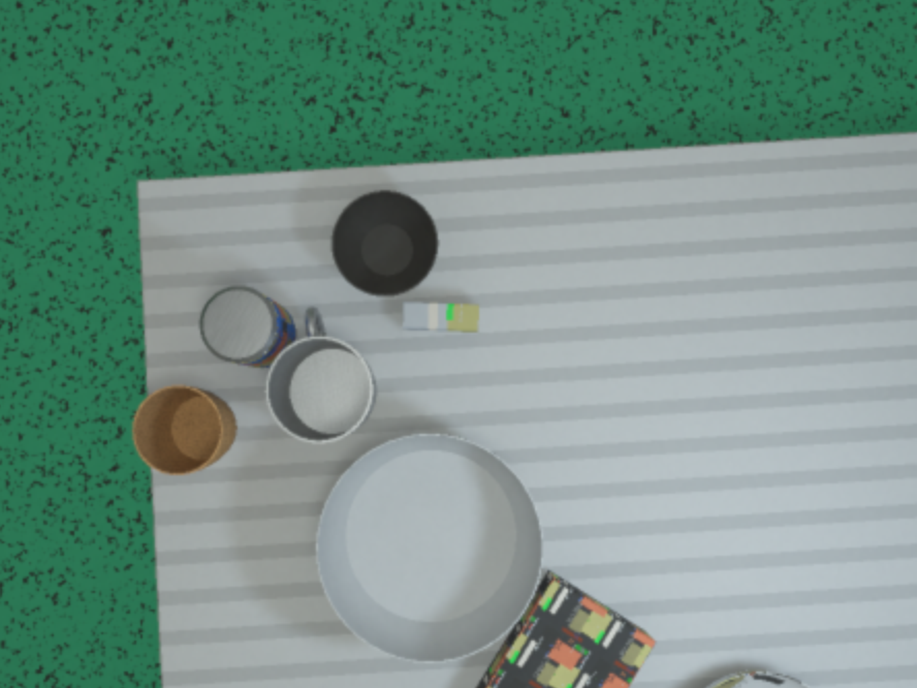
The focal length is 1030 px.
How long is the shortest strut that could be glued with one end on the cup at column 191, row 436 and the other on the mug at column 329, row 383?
1.7 inches
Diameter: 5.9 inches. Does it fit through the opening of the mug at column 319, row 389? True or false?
False
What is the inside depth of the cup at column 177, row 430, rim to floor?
3.8 inches
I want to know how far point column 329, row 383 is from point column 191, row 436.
5.6 inches
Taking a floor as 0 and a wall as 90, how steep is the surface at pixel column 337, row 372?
0°
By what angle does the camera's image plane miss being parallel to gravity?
86°
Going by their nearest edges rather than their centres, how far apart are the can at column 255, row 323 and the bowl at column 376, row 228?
2.4 inches
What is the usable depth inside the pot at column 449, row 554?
3.3 inches
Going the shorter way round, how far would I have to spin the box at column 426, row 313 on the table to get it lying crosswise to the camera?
2°
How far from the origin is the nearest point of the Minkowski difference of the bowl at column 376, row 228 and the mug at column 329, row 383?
1.5 inches
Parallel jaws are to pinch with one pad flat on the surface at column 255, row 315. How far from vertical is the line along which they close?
0°
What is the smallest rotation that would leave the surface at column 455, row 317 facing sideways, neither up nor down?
90°
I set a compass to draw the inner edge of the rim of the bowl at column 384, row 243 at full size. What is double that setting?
3.8 inches
